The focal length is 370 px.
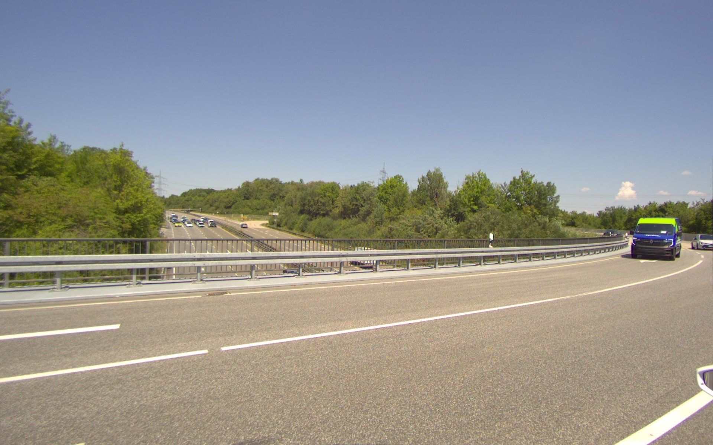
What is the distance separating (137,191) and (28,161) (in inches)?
298

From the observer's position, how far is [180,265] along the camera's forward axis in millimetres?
9092

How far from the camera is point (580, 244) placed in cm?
2138

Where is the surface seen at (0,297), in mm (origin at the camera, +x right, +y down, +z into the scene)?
(-6563, 1271, 6686)

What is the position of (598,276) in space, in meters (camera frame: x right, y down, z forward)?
(7.70, 1.57, 11.75)

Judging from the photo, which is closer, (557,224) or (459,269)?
(459,269)

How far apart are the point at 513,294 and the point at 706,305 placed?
3.61 metres

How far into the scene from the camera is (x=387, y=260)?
40.9 feet

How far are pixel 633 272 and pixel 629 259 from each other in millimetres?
6836

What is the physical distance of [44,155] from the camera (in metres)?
28.8

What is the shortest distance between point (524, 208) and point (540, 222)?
8.14 m

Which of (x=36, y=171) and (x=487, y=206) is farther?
(x=487, y=206)

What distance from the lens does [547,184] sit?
53979mm

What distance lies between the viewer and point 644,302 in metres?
7.64

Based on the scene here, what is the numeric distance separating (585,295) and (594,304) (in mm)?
1210

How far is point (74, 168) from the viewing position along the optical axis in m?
43.4

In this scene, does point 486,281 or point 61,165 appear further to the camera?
point 61,165

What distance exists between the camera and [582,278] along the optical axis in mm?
11175

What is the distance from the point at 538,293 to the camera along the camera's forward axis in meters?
8.43

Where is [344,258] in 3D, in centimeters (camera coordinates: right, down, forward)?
(-47, 101, 1161)

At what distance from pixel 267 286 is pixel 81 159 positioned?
1894 inches

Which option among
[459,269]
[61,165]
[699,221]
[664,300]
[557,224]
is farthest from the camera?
[699,221]

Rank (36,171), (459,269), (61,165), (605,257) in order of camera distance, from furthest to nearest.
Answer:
1. (61,165)
2. (36,171)
3. (605,257)
4. (459,269)
